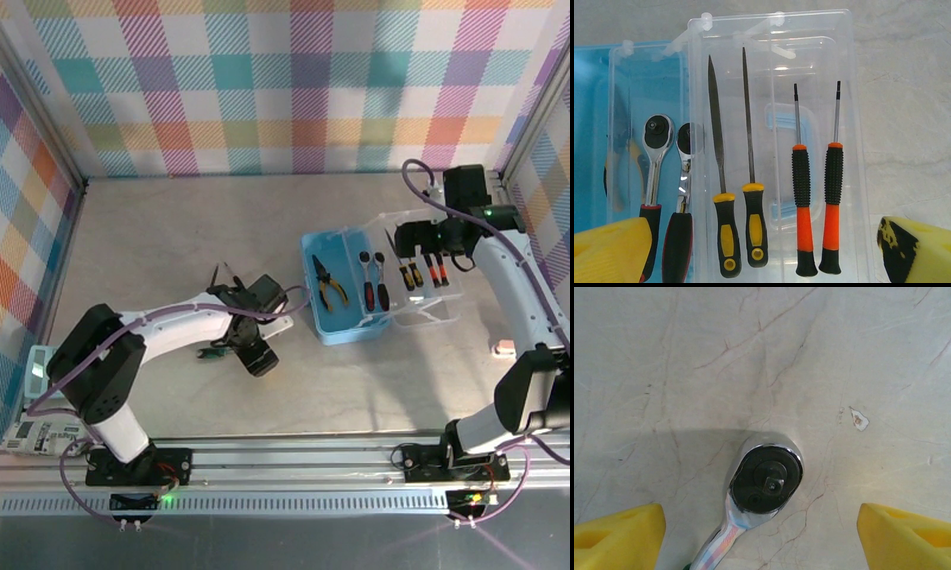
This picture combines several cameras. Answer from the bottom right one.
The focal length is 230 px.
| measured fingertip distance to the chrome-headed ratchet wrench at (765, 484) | 16 millimeters |
